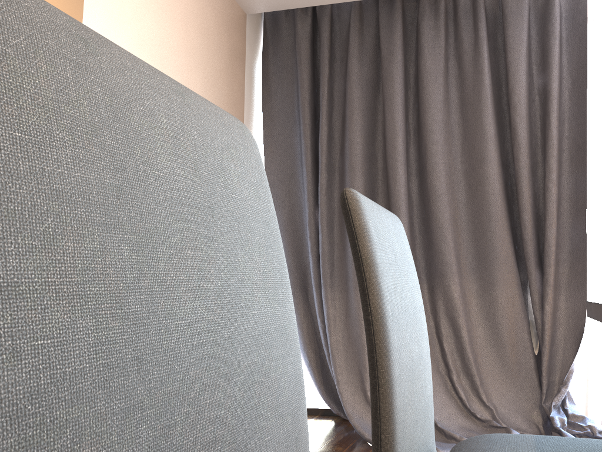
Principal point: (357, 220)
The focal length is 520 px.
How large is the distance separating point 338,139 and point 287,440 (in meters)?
2.95

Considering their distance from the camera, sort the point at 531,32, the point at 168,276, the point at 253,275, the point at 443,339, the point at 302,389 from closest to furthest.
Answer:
1. the point at 168,276
2. the point at 253,275
3. the point at 302,389
4. the point at 443,339
5. the point at 531,32

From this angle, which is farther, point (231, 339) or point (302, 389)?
point (302, 389)

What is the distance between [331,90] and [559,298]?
1878mm

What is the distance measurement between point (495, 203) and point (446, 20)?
1.21 m

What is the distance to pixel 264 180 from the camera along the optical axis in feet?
1.66

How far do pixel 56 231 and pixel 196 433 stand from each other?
0.49ft

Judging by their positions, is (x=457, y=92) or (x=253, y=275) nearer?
(x=253, y=275)

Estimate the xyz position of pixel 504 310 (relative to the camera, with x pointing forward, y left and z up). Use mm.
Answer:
(2952, -838, -511)

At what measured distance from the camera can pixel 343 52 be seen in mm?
3381

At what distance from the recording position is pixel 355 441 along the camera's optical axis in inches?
107

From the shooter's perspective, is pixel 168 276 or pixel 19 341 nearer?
pixel 19 341

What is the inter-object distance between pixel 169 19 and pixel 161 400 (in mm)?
2452

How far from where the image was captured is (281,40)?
3.49 meters

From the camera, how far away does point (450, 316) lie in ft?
9.72

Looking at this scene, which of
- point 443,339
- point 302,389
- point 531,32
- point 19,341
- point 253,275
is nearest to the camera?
point 19,341

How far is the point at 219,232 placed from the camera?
1.28 feet

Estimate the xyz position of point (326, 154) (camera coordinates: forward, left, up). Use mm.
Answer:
(3226, 195, 413)

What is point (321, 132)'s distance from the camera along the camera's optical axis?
324cm

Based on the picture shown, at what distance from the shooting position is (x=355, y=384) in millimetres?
2873

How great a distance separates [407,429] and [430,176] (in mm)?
2337

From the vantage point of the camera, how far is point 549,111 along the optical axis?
2993 millimetres

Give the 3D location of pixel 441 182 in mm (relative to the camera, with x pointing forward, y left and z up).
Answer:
(3063, -494, 225)
